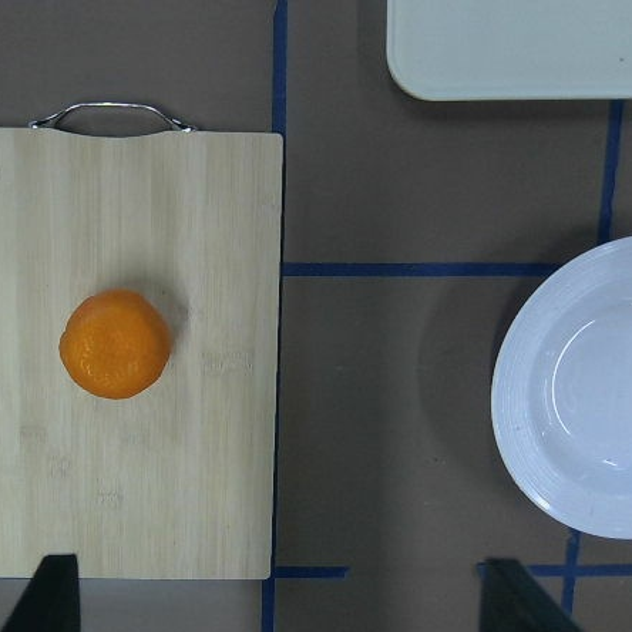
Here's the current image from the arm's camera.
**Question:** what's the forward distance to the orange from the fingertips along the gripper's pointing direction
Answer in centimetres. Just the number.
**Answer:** 26

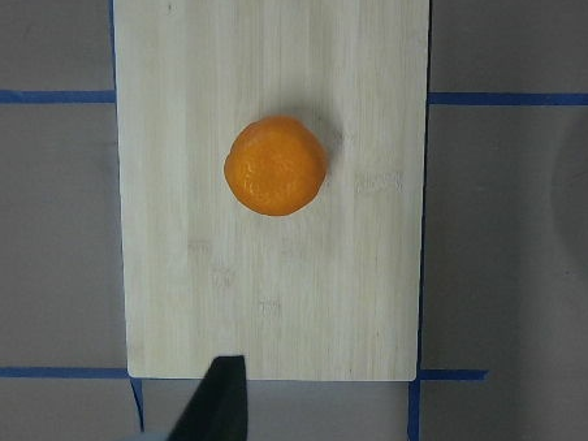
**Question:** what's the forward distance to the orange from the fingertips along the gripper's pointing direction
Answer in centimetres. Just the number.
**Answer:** 26

